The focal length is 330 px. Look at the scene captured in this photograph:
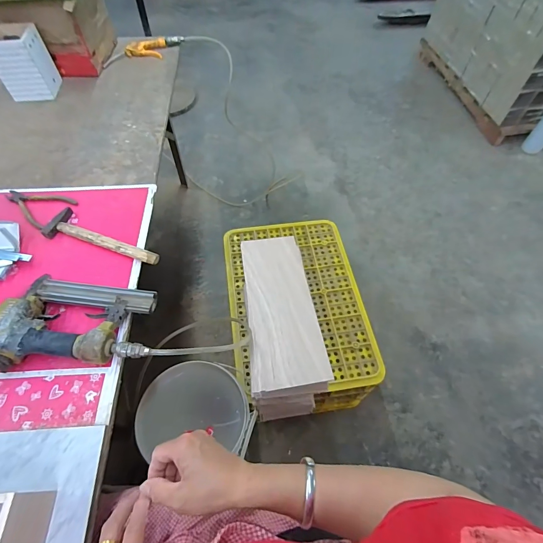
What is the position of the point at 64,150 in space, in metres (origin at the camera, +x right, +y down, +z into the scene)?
(-0.511, -0.297, 0.803)

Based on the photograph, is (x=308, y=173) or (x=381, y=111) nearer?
(x=308, y=173)

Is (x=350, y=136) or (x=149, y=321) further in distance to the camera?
(x=350, y=136)

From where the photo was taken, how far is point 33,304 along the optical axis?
536 millimetres

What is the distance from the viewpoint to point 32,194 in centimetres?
71.5

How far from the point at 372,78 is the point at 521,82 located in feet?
2.986

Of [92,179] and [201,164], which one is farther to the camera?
[201,164]

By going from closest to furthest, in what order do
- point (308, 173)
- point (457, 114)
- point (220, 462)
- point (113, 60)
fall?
point (220, 462)
point (113, 60)
point (308, 173)
point (457, 114)

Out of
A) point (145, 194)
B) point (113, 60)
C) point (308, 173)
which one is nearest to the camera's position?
point (145, 194)

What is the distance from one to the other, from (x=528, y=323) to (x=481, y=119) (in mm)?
1395

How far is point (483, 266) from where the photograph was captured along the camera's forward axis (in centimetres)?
141.9

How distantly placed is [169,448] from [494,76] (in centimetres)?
247.2

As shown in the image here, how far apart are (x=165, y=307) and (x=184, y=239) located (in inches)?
14.45

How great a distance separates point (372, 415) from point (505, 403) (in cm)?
48.0

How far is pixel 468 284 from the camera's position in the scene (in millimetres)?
1383

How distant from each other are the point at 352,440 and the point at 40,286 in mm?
996

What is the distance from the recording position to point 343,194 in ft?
5.634

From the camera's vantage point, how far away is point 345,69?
7.832 ft

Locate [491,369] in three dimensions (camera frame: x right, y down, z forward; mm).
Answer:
(829, 370, 1227)

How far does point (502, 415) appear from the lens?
111.7 centimetres

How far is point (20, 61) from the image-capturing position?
0.830 m

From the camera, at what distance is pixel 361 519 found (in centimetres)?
31.3

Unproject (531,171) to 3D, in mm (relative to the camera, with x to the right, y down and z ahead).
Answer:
(1451, -557, 1817)
